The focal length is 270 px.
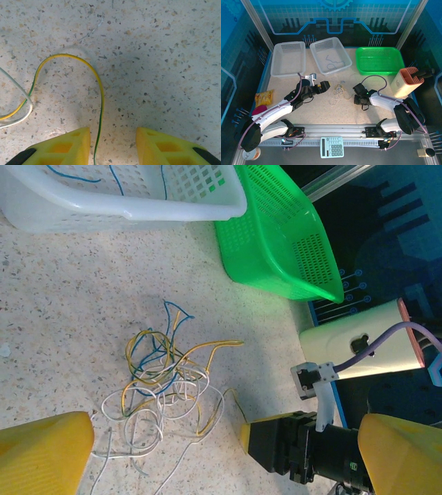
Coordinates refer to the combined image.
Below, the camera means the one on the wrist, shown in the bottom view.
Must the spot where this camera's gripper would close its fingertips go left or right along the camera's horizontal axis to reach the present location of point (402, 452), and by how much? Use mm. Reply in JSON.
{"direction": "right", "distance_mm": 48}

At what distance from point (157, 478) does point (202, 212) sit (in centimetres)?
25.4

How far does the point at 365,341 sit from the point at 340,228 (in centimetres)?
37.6

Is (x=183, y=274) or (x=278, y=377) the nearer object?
(x=183, y=274)

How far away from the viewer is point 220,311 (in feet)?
1.320

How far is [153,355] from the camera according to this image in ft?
0.945

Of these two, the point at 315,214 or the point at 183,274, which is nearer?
the point at 183,274

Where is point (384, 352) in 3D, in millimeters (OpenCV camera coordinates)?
(302, 42, 492)

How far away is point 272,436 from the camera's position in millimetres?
298

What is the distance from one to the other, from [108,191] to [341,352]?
48.5 centimetres

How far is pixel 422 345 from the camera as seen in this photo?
0.532 meters

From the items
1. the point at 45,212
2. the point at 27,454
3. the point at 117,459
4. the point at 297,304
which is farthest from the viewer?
the point at 297,304

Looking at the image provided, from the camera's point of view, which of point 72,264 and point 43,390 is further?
point 72,264

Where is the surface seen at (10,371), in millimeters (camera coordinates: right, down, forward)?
(-151, 30, 191)

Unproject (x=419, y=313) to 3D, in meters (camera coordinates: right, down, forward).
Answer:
(0.454, -0.036, 0.606)

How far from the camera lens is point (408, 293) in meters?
0.622

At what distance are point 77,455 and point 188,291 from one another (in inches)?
11.47

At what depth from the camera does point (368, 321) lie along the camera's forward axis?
504mm

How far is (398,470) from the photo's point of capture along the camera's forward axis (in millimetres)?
74

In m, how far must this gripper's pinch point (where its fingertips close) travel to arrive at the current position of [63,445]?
0.050

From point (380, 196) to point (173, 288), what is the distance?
63.1cm

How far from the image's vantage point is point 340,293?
2.023ft

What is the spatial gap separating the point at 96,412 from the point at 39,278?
0.123 meters

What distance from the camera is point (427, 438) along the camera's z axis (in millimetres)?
71

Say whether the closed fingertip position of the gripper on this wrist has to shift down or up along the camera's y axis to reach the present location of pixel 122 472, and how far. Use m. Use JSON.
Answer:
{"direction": "down", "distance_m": 0.089}

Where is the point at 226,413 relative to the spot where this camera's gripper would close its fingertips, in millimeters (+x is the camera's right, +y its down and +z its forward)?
(6, 75, 256)

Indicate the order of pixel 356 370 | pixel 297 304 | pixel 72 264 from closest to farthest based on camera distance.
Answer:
pixel 72 264
pixel 356 370
pixel 297 304
